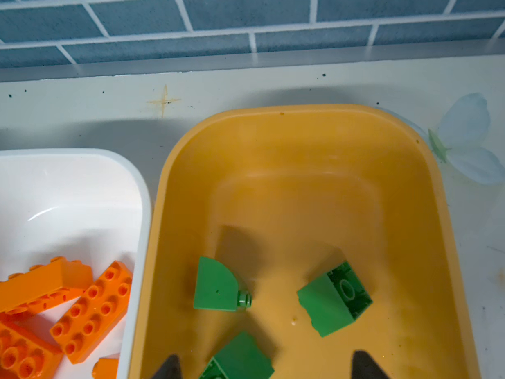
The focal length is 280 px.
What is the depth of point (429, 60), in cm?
26.0
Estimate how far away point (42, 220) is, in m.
0.23
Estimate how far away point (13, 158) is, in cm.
18.8
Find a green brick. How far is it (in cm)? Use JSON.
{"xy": [334, 299], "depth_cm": 16.9}
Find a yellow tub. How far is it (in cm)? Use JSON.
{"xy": [293, 188], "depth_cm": 22.6}
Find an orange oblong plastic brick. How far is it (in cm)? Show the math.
Location: (94, 314)
Endpoints: (80, 297), (112, 327)
Apparent span = sqrt((112 - 80)**2 + (327 - 297)**2) = 44 px
True span ~ 3.3 cm
Depth = focal length * true span / apparent span = 280 * 3.3 / 44 = 21.0 cm
